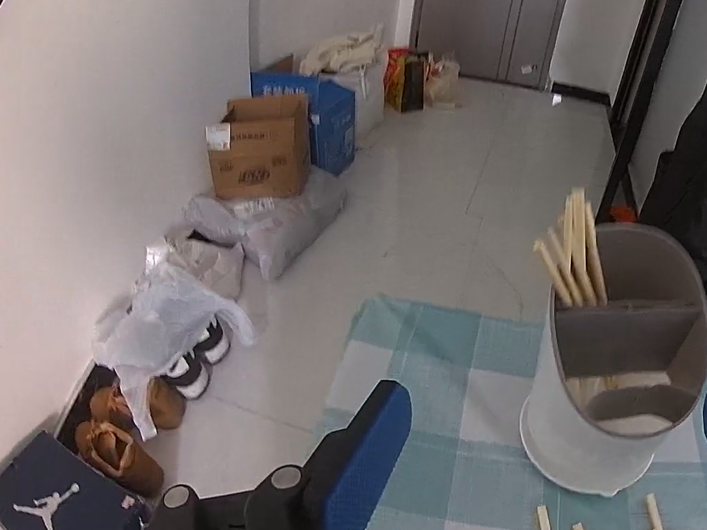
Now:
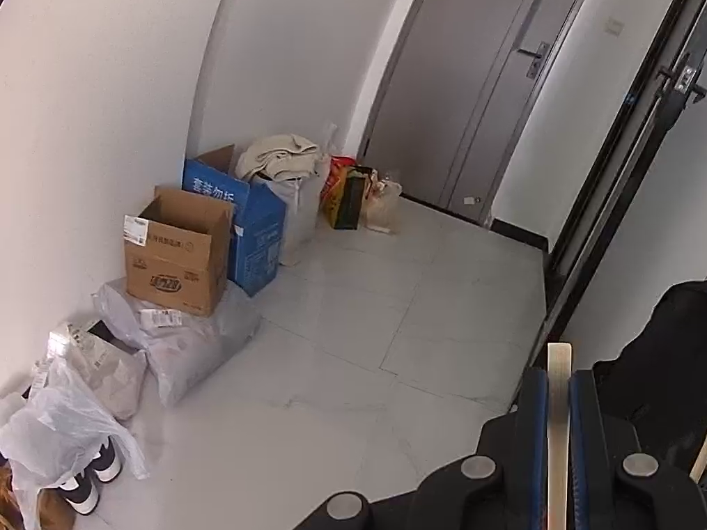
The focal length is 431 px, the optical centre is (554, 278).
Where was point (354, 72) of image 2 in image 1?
out of view
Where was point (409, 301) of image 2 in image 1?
[484, 158]
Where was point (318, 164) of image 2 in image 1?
[378, 51]
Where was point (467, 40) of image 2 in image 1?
out of view
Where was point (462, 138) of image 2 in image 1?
[508, 13]
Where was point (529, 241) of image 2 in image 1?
[590, 98]
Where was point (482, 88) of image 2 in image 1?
out of view
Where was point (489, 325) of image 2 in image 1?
[563, 170]
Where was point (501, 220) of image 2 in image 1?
[561, 82]
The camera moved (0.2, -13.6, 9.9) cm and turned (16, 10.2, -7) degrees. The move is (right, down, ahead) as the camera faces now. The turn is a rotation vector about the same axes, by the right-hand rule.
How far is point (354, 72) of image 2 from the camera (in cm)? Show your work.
Same point in image 1: out of view, so can't triangulate
Depth: about 177.6 cm
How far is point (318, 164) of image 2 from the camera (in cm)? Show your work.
Same point in image 1: (378, 51)
Lens distortion: too large to triangulate
Depth: about 119.8 cm
